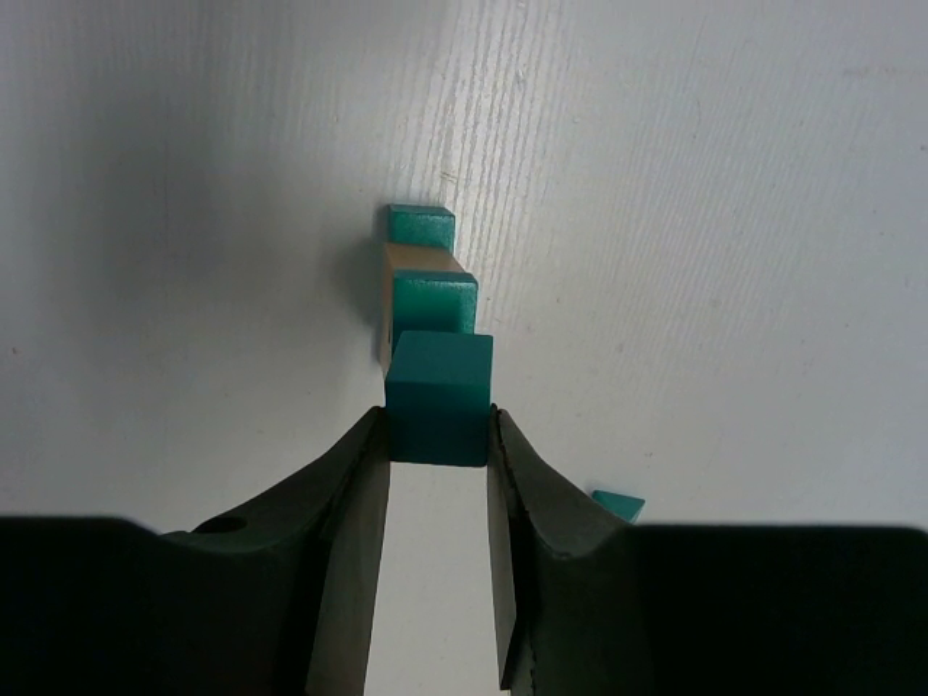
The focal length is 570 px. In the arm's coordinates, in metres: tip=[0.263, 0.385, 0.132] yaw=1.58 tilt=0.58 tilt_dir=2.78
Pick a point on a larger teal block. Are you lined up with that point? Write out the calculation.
Larger teal block: pixel (432, 300)
Going straight down, the gripper lands at: (440, 419)
Gap right in the picture: about 0.003 m
Gap up in the picture: about 0.025 m
Picture right, in the arm's axes = (cos(yaw), sin(yaw)) = (cos(1.58), sin(1.58)) = (-0.009, 1.000)
Picture up, in the arm's axes = (-sin(yaw), cos(yaw)) = (-1.000, -0.009)
Move = gap right * picture right + gap up * picture up = 0.003 * (-0.009, 1.000) + 0.025 * (-1.000, -0.009) = (-0.025, 0.003) m
New position = tip + move = (0.263, 0.385) + (-0.025, 0.003) = (0.238, 0.388) m
Distance to move = sqrt((-0.025)^2 + 0.003^2) = 0.025 m
Lined up (within 0.02 m)? 0.025 >= 0.02, so no
